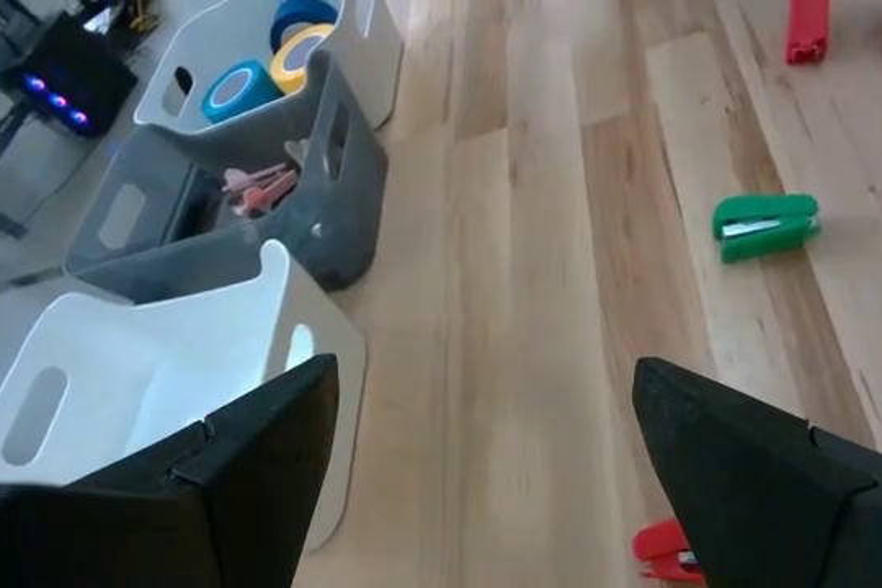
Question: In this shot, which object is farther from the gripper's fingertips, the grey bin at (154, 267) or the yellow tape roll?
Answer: The yellow tape roll.

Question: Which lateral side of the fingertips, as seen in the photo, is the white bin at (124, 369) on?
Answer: Left.

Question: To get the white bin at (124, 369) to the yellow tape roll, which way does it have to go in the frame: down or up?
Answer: Up.

